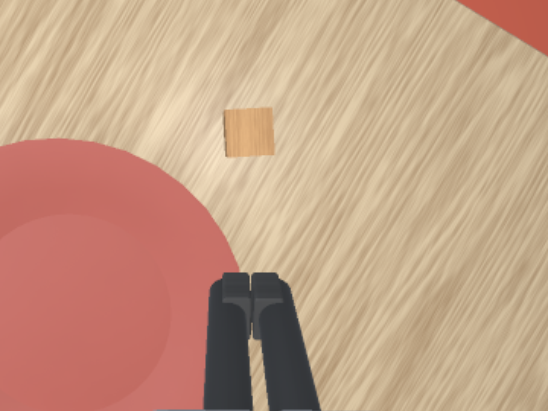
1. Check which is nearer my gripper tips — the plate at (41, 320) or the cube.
The cube — that one's closer.
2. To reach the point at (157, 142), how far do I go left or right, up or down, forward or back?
Travel 2.2in left, 0.6in up and 5.5in forward.
